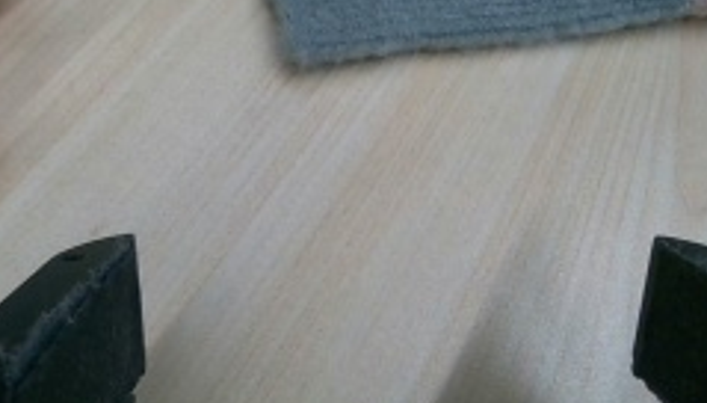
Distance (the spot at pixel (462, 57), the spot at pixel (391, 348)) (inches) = 3
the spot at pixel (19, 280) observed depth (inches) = 4
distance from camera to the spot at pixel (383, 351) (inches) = 5
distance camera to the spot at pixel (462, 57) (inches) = 6
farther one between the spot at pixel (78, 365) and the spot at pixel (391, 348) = spot at pixel (391, 348)
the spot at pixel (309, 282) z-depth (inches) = 5
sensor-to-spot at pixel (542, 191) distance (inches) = 5
